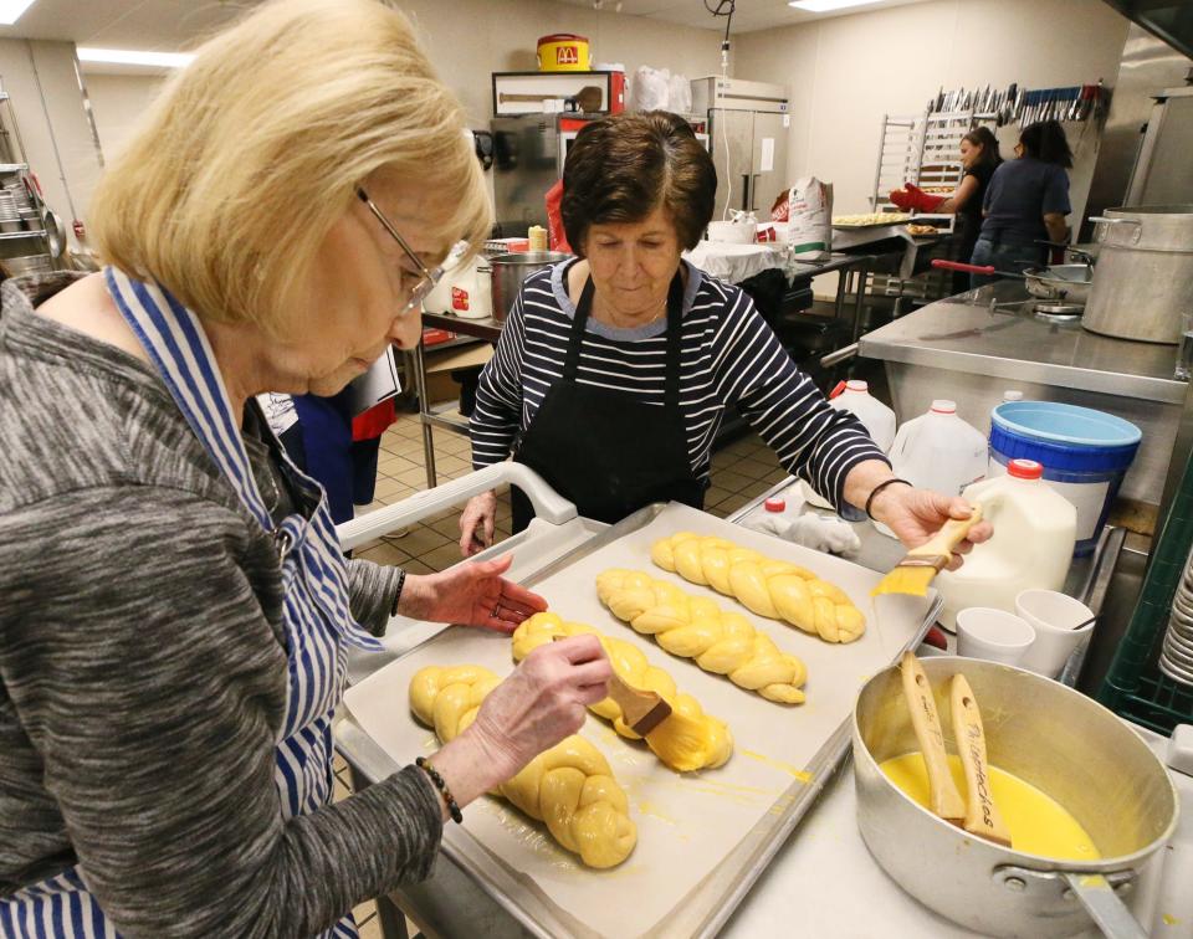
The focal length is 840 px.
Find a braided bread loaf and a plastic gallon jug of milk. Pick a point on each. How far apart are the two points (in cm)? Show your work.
Braided bread loaf: at (544, 778), depth ≈ 87.6 cm
Plastic gallon jug of milk: at (1013, 543), depth ≈ 113.3 cm
Gap across the image ≈ 65.8 cm
Depth gap = 113.3 - 87.6 = 25.7 cm
Straight-line distance = sqrt(gap across the image^2 + depth gap^2) = sqrt(65.8^2 + 25.7^2) = 70.6 cm
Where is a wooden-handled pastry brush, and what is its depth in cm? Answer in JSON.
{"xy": [976, 765], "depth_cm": 78.5}
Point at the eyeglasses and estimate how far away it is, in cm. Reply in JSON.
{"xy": [410, 254], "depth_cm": 68.6}
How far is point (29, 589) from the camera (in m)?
0.52
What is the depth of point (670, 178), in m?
1.31
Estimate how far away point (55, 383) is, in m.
0.57
